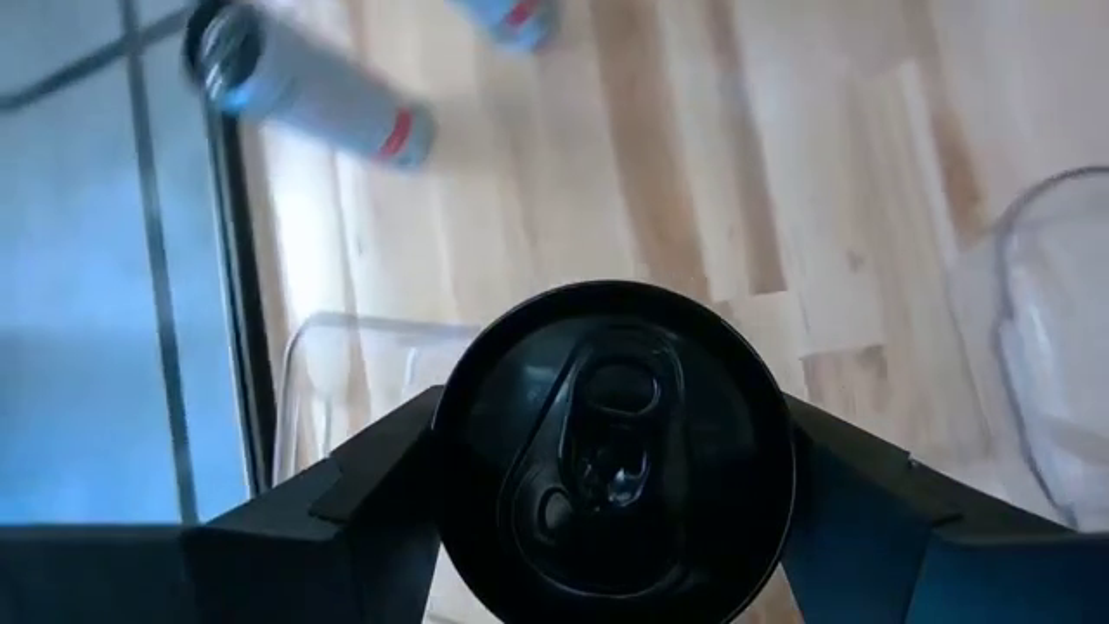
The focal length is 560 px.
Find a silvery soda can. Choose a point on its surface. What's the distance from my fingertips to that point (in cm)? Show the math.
Where the fingertips would meet: at (610, 415), depth ≈ 11.0 cm
Silvery soda can: at (264, 71), depth ≈ 28.2 cm
Ahead = object depth - fingertip depth = 28.2 - 11.0 = 17.2 cm
Right of the fingertips ≈ -15.9 cm
Down from the fingertips ≈ -14.3 cm
Distance = √(ahead² + right² + down²) = √(17.2² + (-15.9)² + (-14.3)²) = 27.4 cm
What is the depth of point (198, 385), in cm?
176.9
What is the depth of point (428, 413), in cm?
9.1
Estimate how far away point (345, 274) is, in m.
0.45
